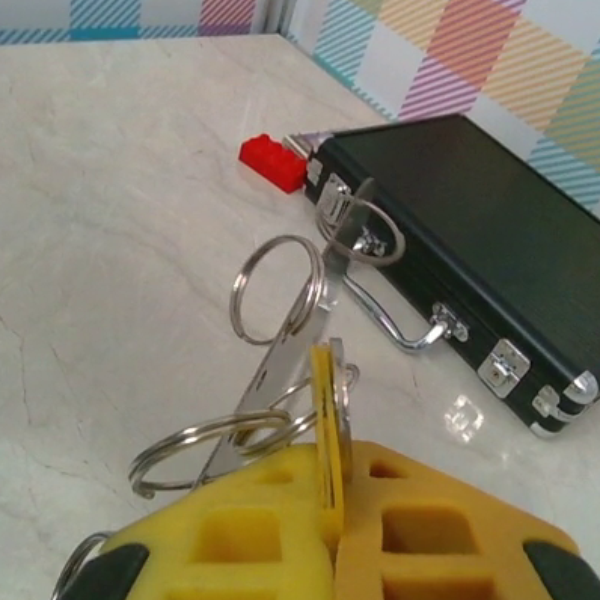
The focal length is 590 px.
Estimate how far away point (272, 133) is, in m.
0.612
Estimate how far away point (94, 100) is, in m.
0.567
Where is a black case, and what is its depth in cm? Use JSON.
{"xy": [563, 306], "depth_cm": 42.2}
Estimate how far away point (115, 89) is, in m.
0.591
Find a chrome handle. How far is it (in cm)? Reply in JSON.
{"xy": [445, 323], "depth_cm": 42.9}
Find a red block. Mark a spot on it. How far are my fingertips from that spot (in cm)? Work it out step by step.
Where the fingertips would meet: at (332, 480), depth ≈ 9.3 cm
Red block: at (264, 156), depth ≈ 54.4 cm
Forward = object depth - fingertip depth = 54.4 - 9.3 = 45.1 cm
Right of the fingertips ≈ -5.5 cm
Down from the fingertips ≈ -12.8 cm
Straight-line distance = sqrt(forward^2 + right^2 + down^2) = sqrt(45.1^2 + (-5.5)^2 + (-12.8)^2) = 47.2 cm
